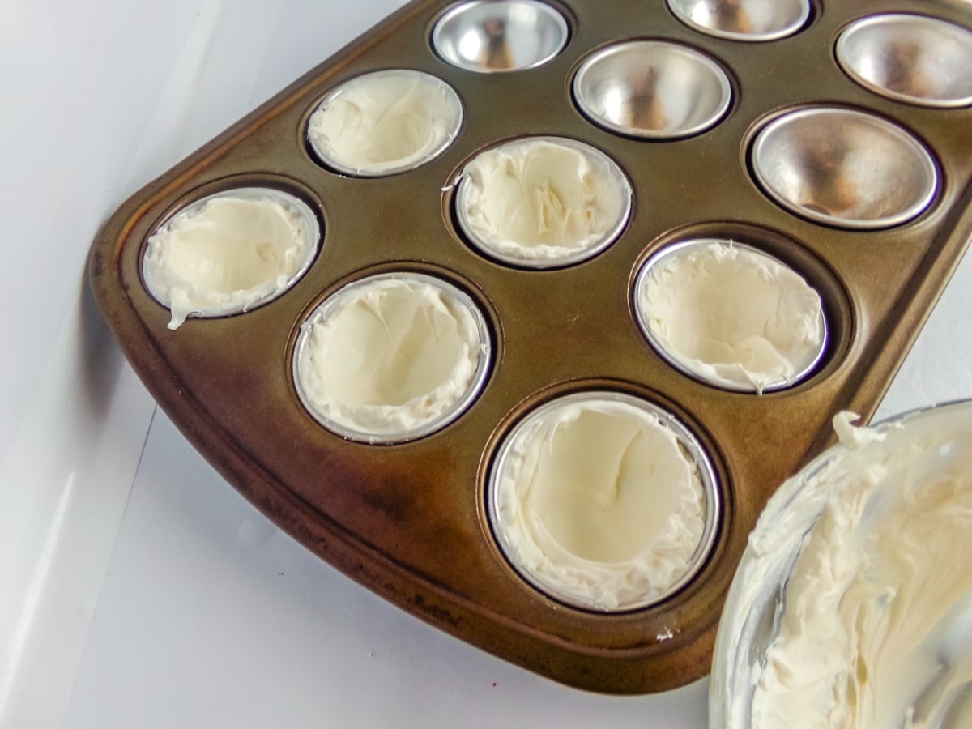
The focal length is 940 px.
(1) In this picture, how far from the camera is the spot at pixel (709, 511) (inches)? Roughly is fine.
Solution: ~10 in.
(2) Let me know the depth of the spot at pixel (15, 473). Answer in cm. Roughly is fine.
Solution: ~26 cm.
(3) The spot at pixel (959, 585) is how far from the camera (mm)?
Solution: ~229 mm.
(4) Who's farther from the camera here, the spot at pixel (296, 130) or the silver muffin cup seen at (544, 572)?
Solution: The spot at pixel (296, 130).
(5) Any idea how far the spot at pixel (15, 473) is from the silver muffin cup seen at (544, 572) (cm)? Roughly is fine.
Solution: ~15 cm.
